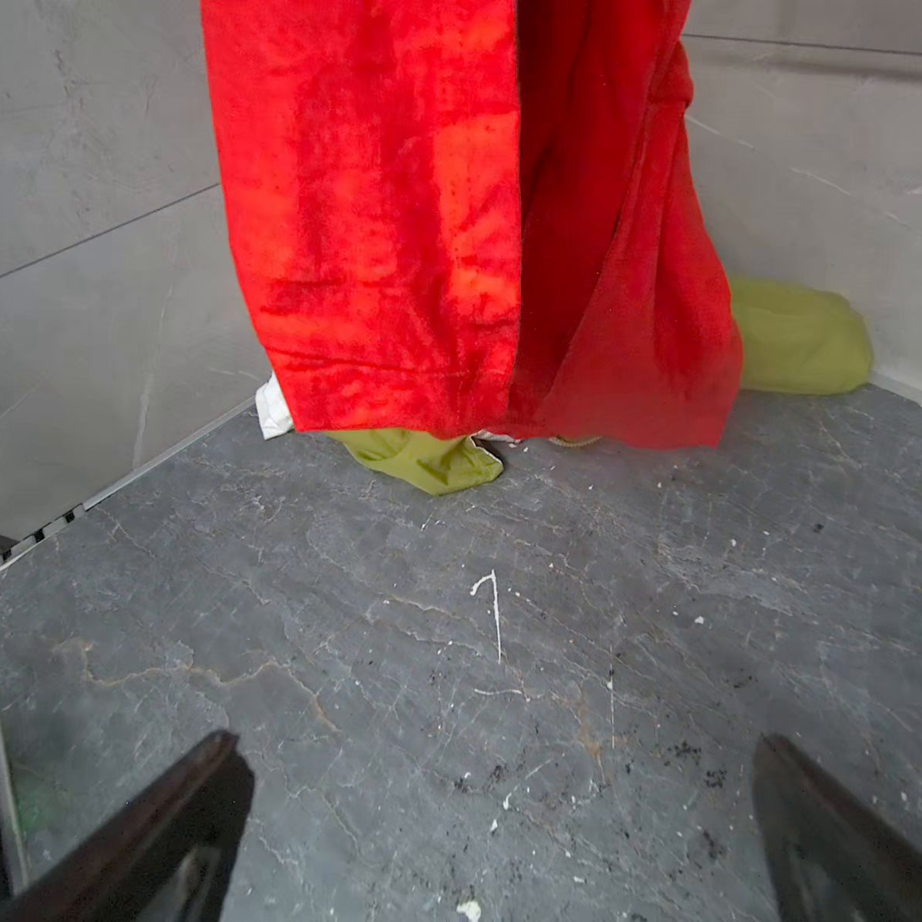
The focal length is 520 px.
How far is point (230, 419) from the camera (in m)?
0.574
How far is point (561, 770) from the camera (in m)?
0.319
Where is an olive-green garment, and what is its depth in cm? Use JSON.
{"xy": [440, 465], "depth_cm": 45.3}
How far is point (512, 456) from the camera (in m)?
0.483
